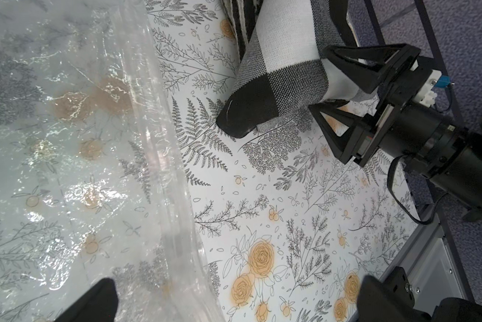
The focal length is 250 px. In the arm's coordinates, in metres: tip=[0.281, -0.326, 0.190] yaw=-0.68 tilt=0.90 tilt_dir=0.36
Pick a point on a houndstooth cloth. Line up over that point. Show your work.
Houndstooth cloth: pixel (287, 76)
Going straight down, the gripper lands at: (136, 248)
Gap right in the picture ~ 0.126 m
Gap up in the picture ~ 0.166 m
Picture right, in the arm's axes = (cos(yaw), sin(yaw)) = (cos(-0.68), sin(-0.68)) = (0.778, -0.629)
Picture up, in the arm's axes = (-sin(yaw), cos(yaw)) = (0.629, 0.778)
Move = gap right * picture right + gap up * picture up = 0.126 * (0.778, -0.629) + 0.166 * (0.629, 0.778) = (0.202, 0.050) m
Goal = tip + move = (0.281, -0.326) + (0.202, 0.050) = (0.483, -0.276) m
Distance to move = sqrt(0.202**2 + 0.050**2) = 0.208 m
Already lined up (within 0.02 m)? 0.208 >= 0.02, so no
